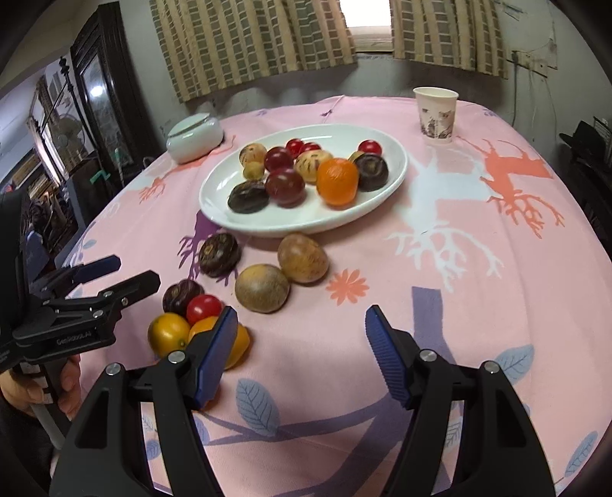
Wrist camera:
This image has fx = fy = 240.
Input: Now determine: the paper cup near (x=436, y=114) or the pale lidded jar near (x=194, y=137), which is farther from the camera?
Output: pale lidded jar
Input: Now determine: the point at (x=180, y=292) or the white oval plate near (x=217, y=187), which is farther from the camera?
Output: white oval plate near (x=217, y=187)
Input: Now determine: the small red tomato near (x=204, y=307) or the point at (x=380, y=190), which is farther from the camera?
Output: point at (x=380, y=190)
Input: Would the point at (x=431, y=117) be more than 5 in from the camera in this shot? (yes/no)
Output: yes
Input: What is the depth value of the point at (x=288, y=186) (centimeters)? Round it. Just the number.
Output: 23
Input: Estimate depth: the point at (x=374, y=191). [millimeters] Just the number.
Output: 236
